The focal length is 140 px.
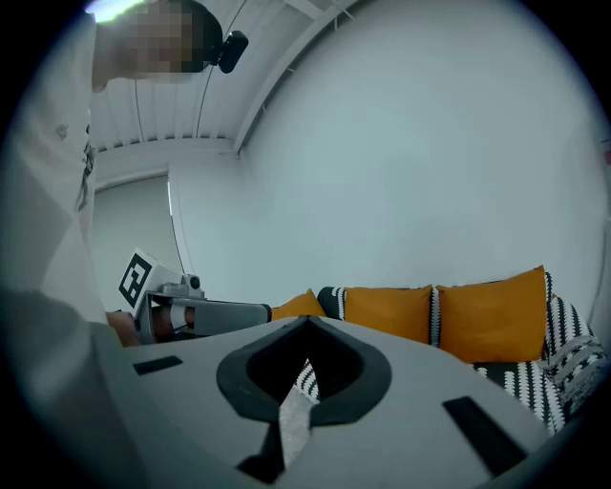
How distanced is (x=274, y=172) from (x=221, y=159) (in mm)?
1037

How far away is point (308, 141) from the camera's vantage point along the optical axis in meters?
1.05

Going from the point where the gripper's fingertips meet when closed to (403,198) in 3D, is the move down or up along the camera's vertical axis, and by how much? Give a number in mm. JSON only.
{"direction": "up", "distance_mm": 310}

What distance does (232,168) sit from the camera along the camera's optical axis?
1.82 meters

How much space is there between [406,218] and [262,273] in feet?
5.48

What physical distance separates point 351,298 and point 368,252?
12.51 inches

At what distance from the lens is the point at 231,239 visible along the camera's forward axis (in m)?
1.67

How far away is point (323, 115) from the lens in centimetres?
88.9

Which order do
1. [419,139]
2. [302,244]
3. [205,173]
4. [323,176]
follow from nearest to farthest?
1. [419,139]
2. [323,176]
3. [302,244]
4. [205,173]

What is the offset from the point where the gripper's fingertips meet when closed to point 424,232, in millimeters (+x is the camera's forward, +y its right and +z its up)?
(526, 618, 121)

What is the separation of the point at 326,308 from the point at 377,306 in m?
0.54

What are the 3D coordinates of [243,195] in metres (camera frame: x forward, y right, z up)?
(1.857, -0.887, 0.702)

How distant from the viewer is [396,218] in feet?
2.39

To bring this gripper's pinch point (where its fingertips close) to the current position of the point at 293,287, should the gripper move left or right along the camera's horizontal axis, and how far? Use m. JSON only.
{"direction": "left", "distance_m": 0.156}

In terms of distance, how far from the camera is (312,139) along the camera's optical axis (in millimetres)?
1022

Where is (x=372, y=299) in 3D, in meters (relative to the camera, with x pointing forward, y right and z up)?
(0.759, 0.375, -0.310)

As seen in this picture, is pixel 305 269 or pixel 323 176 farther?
pixel 305 269

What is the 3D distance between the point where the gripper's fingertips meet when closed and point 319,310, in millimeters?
1077

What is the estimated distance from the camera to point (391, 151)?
2.137ft

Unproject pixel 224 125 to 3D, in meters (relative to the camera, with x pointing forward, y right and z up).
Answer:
(1.471, -1.130, 1.642)

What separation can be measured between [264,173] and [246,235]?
815mm

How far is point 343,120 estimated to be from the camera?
0.80 m

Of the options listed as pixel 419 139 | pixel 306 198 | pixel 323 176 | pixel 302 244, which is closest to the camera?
pixel 419 139

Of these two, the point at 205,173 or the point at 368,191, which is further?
the point at 205,173

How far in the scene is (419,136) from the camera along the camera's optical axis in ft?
1.70

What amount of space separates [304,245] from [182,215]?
1.48 metres

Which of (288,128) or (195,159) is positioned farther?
(195,159)
